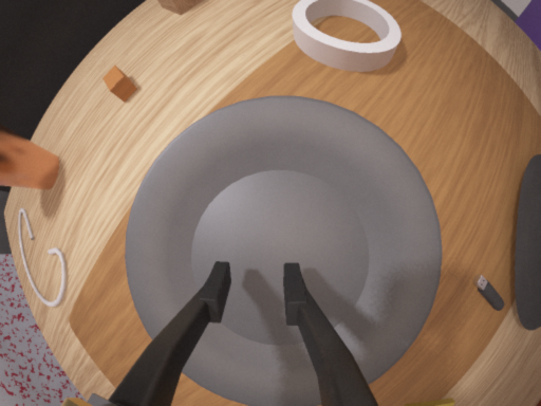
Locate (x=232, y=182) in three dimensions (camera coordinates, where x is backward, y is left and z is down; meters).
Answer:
(-0.146, 0.025, -0.014)

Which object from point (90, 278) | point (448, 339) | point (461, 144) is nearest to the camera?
point (448, 339)

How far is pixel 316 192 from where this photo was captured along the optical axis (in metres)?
0.139

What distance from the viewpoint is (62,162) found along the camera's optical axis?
0.597ft

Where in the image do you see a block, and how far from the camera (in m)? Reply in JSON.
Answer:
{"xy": [119, 84], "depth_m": 0.156}

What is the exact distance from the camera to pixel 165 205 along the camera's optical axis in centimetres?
13.8

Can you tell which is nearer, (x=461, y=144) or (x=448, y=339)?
(x=448, y=339)

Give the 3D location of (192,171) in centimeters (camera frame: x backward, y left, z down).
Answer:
(-14.1, 5.2, -2.1)

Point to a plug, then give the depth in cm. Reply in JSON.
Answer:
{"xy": [488, 292], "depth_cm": 10.3}

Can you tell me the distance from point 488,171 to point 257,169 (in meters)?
0.206

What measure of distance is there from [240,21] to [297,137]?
0.162 m

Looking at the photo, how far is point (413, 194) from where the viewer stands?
115mm

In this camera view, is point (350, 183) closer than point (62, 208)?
Yes

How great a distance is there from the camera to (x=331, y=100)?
15.1 cm

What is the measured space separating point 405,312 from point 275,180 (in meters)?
0.122

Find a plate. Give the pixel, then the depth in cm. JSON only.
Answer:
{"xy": [272, 215], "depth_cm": 14.0}

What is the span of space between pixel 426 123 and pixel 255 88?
0.469 ft

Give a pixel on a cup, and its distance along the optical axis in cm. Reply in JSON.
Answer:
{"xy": [34, 165], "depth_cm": 14.1}

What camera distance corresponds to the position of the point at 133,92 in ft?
0.581

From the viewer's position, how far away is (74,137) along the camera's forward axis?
18.4cm

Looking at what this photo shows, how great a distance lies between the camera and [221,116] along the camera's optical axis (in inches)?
5.25
